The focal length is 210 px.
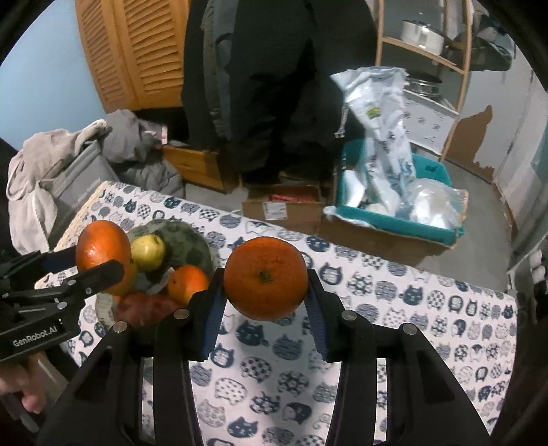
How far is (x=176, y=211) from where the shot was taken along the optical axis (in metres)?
0.409

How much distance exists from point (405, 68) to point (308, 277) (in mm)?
892

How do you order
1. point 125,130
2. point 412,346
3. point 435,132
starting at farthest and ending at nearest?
point 125,130
point 435,132
point 412,346

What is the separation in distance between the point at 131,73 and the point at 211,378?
39.66 inches

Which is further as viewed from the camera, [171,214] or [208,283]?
[171,214]

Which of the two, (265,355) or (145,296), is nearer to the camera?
(265,355)

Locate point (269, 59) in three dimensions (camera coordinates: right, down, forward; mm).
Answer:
(9, -337, 346)

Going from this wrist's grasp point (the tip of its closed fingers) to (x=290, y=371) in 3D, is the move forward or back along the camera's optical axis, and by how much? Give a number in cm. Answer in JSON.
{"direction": "forward", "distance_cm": 10.4}

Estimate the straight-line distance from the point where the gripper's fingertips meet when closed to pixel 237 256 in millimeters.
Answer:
36

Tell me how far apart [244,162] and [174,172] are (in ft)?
1.754

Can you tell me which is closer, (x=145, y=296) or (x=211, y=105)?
(x=145, y=296)

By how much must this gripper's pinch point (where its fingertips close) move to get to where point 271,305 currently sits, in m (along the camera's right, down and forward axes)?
(0.002, 0.001, -0.039)

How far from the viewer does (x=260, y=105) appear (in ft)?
1.402

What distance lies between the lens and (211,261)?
305 millimetres

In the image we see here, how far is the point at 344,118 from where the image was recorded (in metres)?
0.377

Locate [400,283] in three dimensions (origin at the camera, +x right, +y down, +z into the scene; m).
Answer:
(0.221, 0.100, 0.283)

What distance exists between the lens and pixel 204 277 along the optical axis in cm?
29.6

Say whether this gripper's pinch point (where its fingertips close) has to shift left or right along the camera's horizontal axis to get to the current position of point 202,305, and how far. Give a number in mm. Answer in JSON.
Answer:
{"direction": "left", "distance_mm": 28}

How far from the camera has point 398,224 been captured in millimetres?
400

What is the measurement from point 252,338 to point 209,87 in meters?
0.557

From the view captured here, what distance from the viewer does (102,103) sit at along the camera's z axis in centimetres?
77.3

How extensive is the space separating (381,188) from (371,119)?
0.167 metres

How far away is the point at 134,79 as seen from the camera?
59.2 centimetres

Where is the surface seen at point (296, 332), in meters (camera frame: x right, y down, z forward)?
(0.044, 0.152, 0.262)

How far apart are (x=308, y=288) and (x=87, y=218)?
0.602 m

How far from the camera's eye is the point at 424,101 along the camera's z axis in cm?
40.2

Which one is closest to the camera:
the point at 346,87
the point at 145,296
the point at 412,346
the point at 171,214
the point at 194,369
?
the point at 412,346
